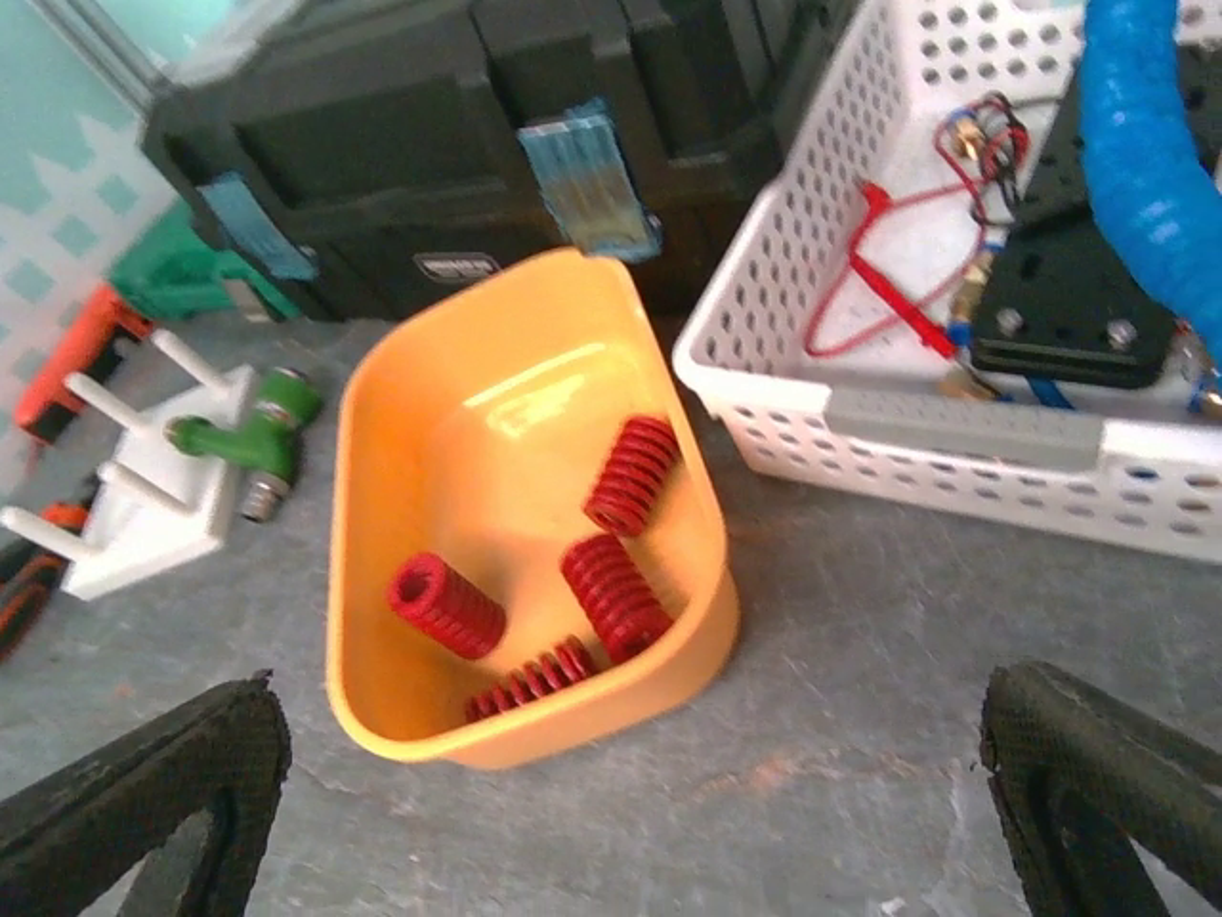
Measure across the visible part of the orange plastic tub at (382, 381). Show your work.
Real span ≈ 16.5 cm
Edges: (331, 583), (699, 449)
Span in pixels = √((699 - 331)² + (583 - 449)²) = 392 px
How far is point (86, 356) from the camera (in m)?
0.684
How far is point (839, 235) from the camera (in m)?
0.384
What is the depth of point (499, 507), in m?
0.387
